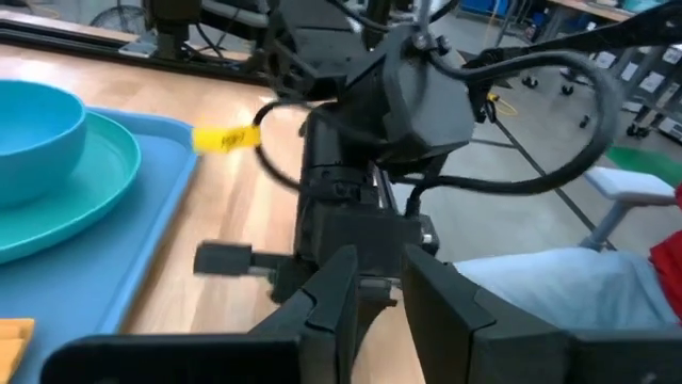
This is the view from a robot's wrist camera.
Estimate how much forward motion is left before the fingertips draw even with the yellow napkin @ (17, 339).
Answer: 8.3 cm
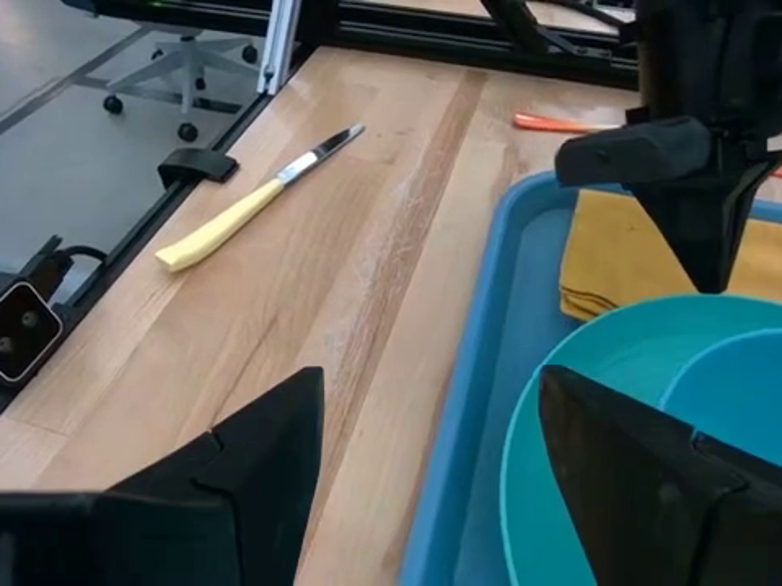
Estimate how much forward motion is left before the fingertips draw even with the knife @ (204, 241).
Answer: 24.5 cm
